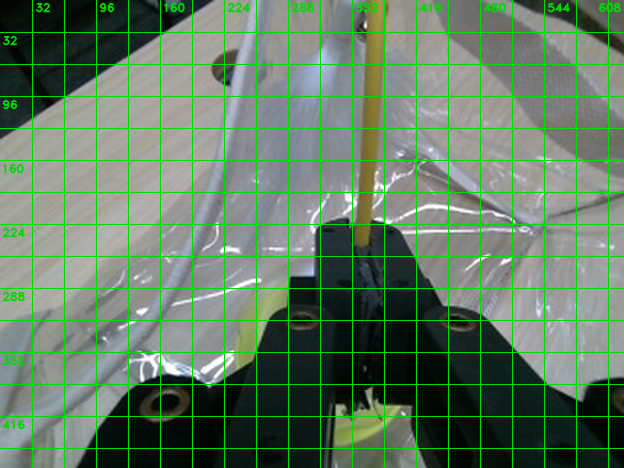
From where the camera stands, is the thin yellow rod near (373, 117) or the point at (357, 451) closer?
the thin yellow rod near (373, 117)

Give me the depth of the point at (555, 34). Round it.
0.40m

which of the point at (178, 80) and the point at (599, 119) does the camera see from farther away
the point at (178, 80)

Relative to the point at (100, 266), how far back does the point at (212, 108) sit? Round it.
0.07m

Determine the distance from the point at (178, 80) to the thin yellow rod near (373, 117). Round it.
0.31m

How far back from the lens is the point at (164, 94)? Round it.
0.35m

